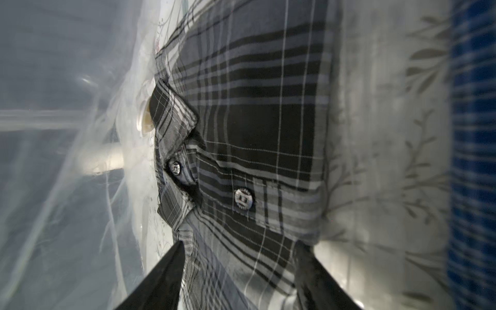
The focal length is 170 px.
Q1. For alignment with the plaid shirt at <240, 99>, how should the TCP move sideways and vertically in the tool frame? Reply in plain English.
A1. Along its own axes, the gripper should go toward the plaid shirt at <240, 99> by 0.2 cm to the left and 6.7 cm up.

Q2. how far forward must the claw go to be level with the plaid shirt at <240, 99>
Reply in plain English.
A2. The along-axis distance from the fingertips to the plaid shirt at <240, 99> works out to 5.0 cm.

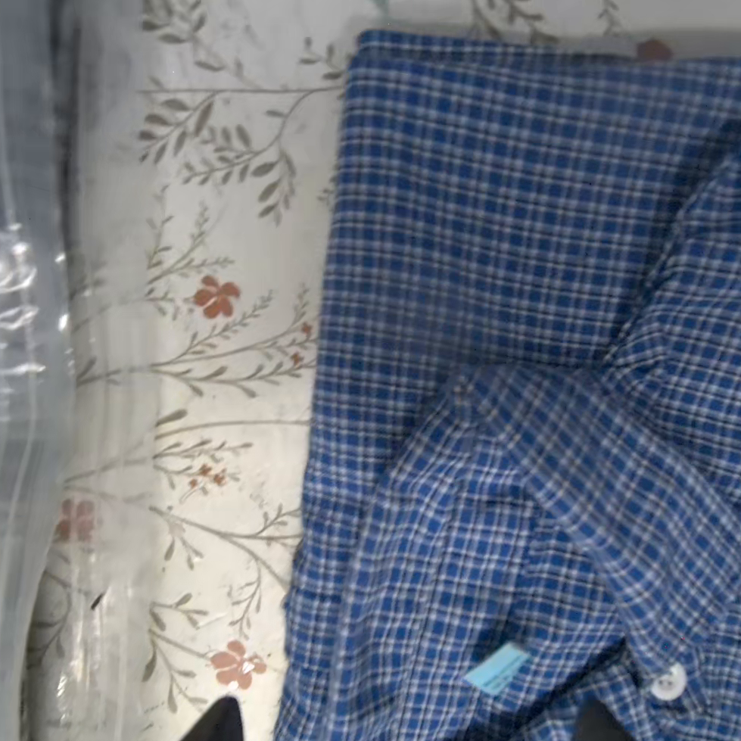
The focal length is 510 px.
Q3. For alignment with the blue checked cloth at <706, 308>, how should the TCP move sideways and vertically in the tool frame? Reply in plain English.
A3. Along its own axes, the gripper should go toward the blue checked cloth by 8.4 cm to the right and 5.3 cm up.

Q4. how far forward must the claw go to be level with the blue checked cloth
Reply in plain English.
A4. The along-axis distance from the fingertips to the blue checked cloth works out to 9.0 cm.

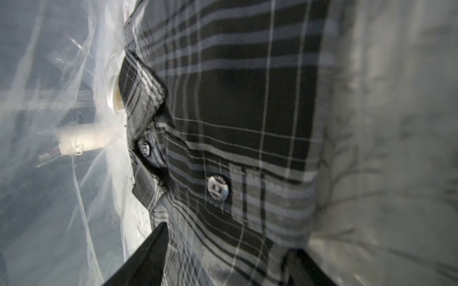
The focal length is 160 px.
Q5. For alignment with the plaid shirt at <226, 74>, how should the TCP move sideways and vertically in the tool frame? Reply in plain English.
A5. Along its own axes, the gripper should go toward the plaid shirt by 0.1 cm to the right and 8.0 cm up.

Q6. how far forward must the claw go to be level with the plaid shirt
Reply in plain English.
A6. The along-axis distance from the fingertips to the plaid shirt works out to 1.5 cm.

